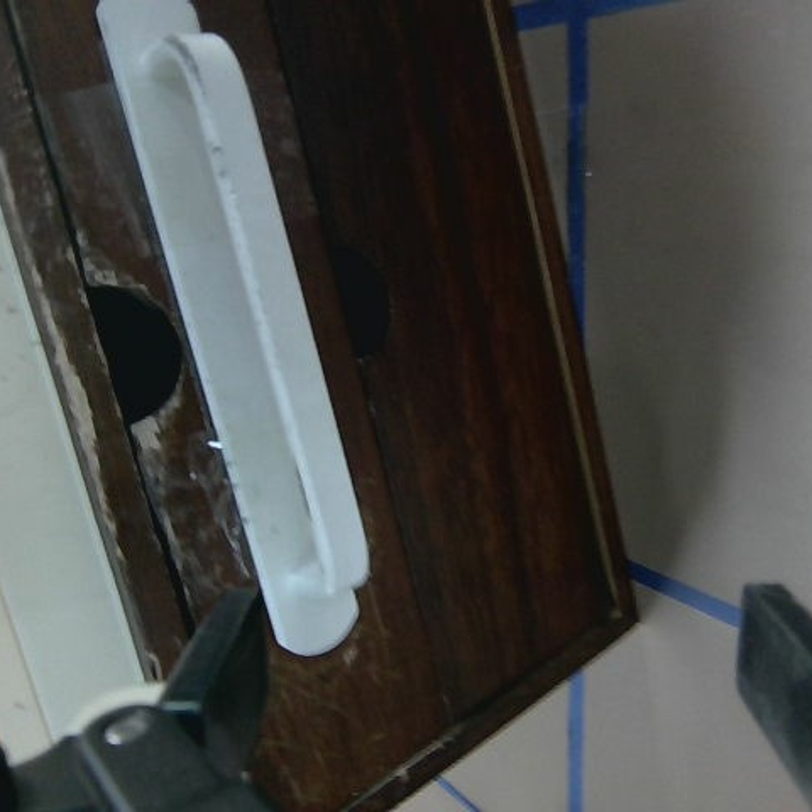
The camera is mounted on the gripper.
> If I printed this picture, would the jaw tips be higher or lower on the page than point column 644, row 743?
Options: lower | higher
higher
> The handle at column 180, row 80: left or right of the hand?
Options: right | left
left
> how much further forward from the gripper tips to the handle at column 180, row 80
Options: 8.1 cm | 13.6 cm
8.1 cm
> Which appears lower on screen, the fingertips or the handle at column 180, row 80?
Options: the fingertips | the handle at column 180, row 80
the fingertips
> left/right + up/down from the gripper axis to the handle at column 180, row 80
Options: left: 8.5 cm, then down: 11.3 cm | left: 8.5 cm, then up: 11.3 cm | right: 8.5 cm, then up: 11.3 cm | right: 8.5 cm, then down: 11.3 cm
left: 8.5 cm, then up: 11.3 cm
